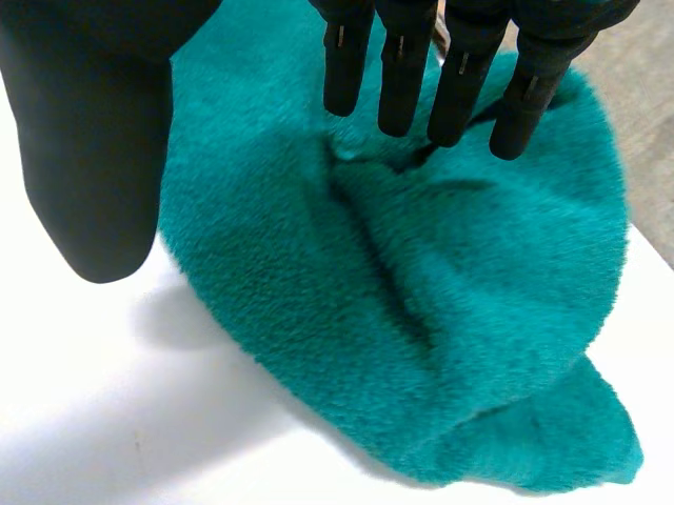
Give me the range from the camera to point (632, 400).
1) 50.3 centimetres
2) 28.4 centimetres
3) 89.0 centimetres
2
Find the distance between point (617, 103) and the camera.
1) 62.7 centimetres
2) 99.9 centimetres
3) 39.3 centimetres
1
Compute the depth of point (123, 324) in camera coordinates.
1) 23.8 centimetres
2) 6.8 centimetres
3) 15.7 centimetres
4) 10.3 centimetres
3
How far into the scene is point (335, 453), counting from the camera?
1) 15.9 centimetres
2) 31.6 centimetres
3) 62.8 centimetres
1
